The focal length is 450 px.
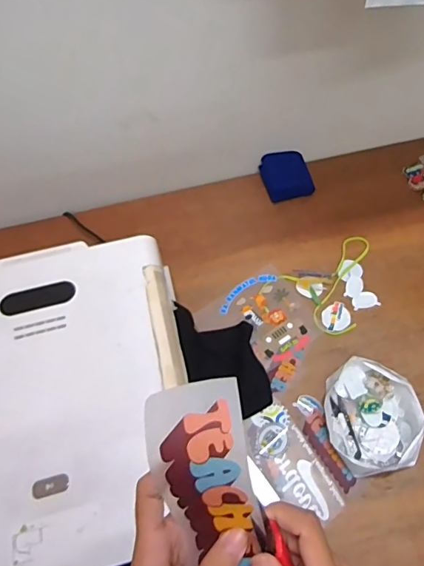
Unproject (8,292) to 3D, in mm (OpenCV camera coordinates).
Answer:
(-337, 18, 807)

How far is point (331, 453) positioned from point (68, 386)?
0.46 metres

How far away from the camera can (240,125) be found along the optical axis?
104.5 cm

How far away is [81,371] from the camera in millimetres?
714

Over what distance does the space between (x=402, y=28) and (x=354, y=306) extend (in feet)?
1.93

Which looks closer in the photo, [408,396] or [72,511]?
[72,511]

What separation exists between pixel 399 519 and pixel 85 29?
1034 mm

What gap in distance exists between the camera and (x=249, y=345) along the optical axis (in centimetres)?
89.6

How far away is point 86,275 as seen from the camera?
31.61 inches

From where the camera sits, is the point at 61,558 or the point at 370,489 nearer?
the point at 61,558

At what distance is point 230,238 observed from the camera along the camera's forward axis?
1032mm

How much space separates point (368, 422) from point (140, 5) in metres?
0.88

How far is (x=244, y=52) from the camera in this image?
3.078 feet

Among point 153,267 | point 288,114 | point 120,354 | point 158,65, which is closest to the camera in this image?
point 120,354

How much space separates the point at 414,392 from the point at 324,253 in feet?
1.17

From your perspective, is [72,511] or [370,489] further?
[370,489]

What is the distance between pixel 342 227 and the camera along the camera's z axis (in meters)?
1.01

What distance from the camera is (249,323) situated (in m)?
0.92

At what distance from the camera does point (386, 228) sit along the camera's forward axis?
1.00 metres

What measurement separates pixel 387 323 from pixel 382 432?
0.733 feet

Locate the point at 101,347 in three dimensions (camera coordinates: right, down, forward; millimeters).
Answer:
(-170, 102, 730)

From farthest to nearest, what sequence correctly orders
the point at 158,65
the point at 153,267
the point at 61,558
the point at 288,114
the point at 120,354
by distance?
the point at 288,114 > the point at 158,65 > the point at 153,267 > the point at 120,354 > the point at 61,558

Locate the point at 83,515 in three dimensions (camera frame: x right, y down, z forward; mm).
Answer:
(-172, 318, 631)
